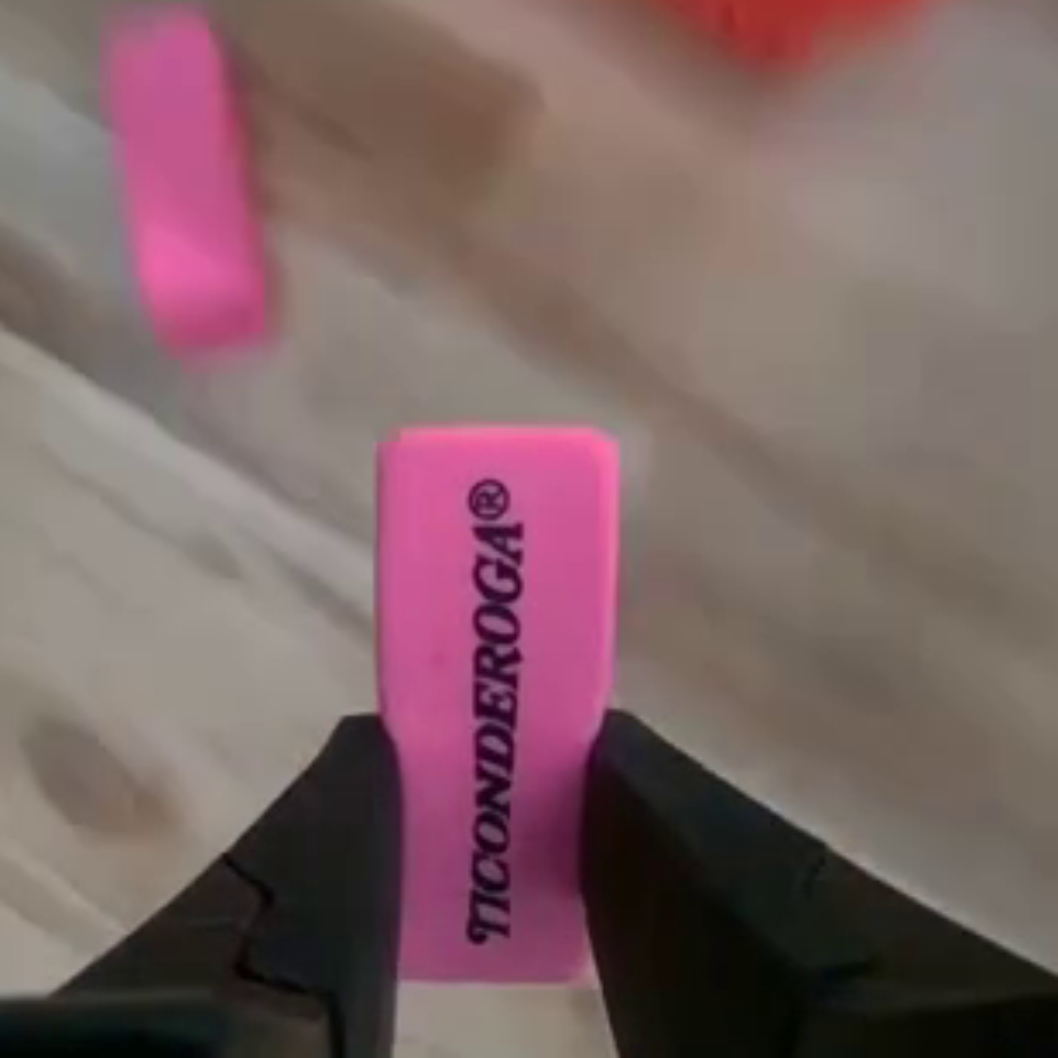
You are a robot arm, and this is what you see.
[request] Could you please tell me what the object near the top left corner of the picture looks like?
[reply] A blurry pink block, likely an eraser
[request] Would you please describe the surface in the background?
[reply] The background is a surface with a wood-grain look in greyish and brown tones.
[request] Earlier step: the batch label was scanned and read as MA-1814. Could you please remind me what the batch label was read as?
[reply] The batch label was read as MA-1814.
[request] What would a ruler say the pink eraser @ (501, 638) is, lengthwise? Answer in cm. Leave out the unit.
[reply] 5.0
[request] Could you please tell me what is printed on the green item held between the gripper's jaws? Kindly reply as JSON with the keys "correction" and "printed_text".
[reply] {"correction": "The item held between the jaws is pink, not green.", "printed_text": "TICONDEROGA®"}
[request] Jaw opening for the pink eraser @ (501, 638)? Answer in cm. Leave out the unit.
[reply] 1.9
